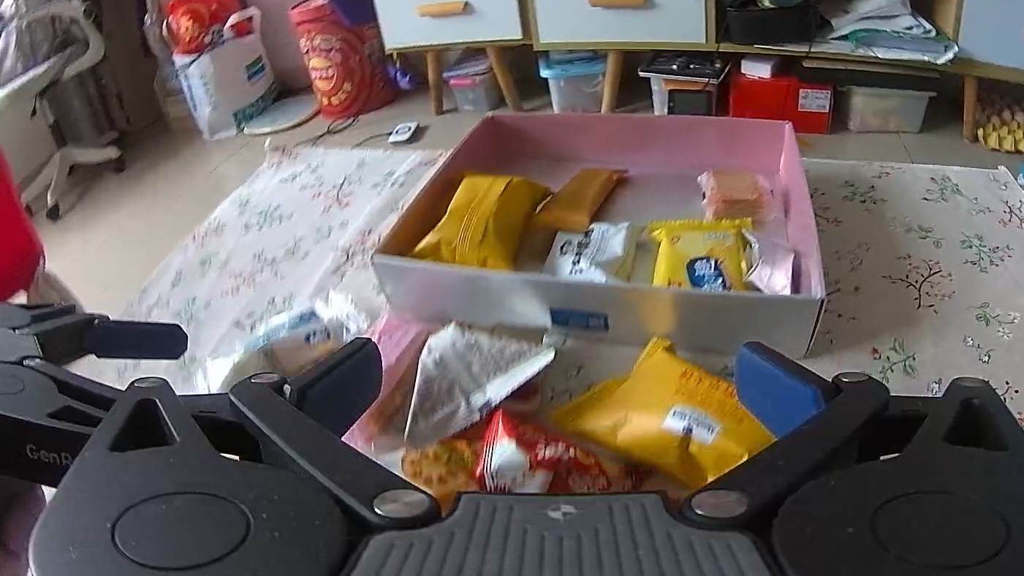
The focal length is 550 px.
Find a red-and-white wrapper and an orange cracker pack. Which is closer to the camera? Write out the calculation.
Red-and-white wrapper: pixel (533, 459), depth ≈ 19.7 cm
Orange cracker pack: pixel (734, 192), depth ≈ 35.8 cm
Compare the depths: 19.7 < 35.8
Answer: red-and-white wrapper
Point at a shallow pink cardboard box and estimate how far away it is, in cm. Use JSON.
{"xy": [796, 167], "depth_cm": 34.8}
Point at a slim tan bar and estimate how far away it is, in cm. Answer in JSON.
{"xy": [584, 199], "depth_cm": 37.2}
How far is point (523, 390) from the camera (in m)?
0.235
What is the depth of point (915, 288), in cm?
29.4
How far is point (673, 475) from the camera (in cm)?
20.6
